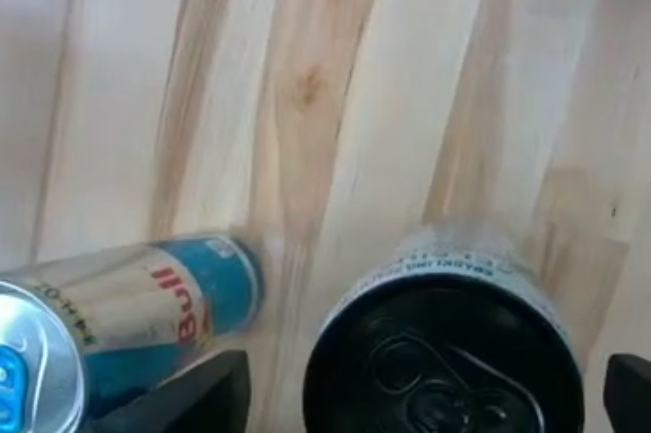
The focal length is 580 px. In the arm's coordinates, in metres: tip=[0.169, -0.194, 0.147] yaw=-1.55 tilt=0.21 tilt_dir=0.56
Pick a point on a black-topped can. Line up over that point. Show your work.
Black-topped can: pixel (444, 405)
Going straight down, the gripper lands at: (429, 374)
Error right in the picture ≈ 0.003 m
Error up in the picture ≈ -0.006 m
Picture right, in the arm's axes = (cos(yaw), sin(yaw)) = (cos(-1.55), sin(-1.55)) = (0.021, -1.000)
Picture up, in the arm's axes = (-sin(yaw), cos(yaw)) = (1.000, 0.021)
Move = error right × picture right + error up × picture up = 0.003 × (0.021, -1.000) + (-0.006) × (1.000, 0.021) = (-0.006, -0.003) m
Goal = tip + move = (0.169, -0.194) + (-0.006, -0.003) = (0.163, -0.197) m
Distance to move = √((-0.006)² + (-0.003)²) = 0.007 m
Lined up to begin with (within 0.02 m)? 0.007 < 0.02, so yes
